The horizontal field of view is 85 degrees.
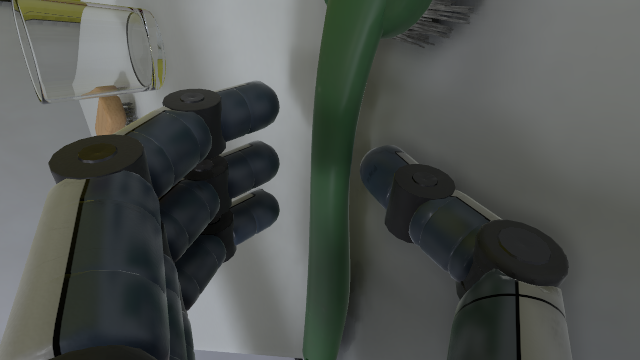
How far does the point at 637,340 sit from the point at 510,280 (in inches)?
2.15

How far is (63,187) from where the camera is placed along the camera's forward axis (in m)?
0.06

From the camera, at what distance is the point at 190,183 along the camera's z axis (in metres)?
0.10

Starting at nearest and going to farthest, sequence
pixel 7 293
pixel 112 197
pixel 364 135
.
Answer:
pixel 112 197 < pixel 364 135 < pixel 7 293

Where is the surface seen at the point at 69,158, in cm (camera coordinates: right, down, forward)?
(-5.1, -0.4, 7.1)

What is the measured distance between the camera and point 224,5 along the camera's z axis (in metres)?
0.22

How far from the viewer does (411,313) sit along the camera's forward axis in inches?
6.33

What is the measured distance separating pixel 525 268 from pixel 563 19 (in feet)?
0.22

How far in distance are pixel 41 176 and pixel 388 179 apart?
1272mm

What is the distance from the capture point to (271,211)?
140 millimetres

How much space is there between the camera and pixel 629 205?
9.3cm

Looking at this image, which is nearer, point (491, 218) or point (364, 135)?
point (491, 218)

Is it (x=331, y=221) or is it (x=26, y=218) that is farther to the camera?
(x=26, y=218)

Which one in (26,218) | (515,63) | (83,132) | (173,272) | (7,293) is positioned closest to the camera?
(173,272)

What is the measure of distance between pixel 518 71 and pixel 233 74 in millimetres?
173

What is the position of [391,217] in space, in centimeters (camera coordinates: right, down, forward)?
(2.4, 1.3, 11.7)

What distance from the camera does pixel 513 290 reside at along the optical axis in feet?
0.25

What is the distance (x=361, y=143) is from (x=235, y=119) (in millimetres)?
70

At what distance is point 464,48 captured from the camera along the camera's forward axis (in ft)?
0.38

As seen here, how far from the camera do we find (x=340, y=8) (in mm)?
101

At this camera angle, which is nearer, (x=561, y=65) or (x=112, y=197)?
(x=112, y=197)

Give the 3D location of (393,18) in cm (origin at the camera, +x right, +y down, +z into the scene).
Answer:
(2.0, -4.4, 9.6)

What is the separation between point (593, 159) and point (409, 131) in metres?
0.06
